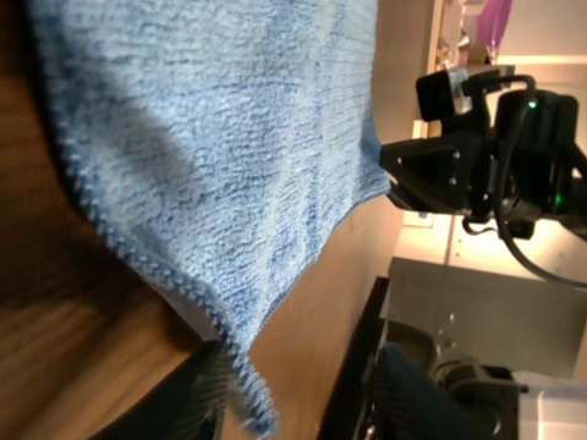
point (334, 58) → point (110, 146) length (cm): 16
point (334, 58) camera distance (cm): 22
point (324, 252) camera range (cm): 27
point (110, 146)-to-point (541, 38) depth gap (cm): 259
